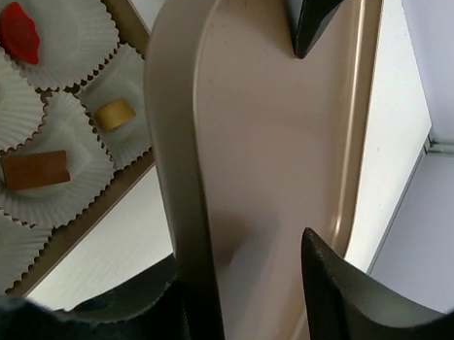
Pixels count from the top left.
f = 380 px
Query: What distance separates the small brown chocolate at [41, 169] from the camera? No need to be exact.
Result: About 0.23 m.
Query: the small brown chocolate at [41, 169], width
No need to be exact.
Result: About 0.02 m.
